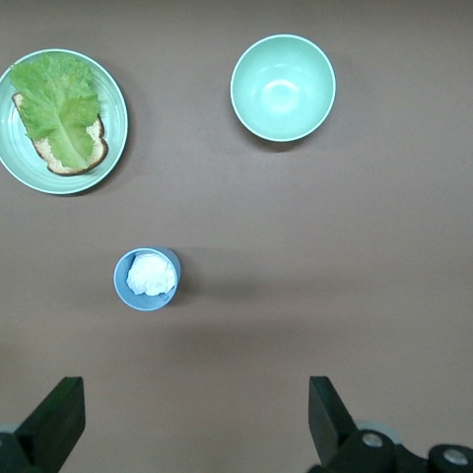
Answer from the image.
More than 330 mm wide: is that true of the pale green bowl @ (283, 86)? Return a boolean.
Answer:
False
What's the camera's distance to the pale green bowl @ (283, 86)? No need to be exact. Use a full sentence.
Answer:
The estimated depth of the pale green bowl @ (283, 86) from the camera is 21 in.
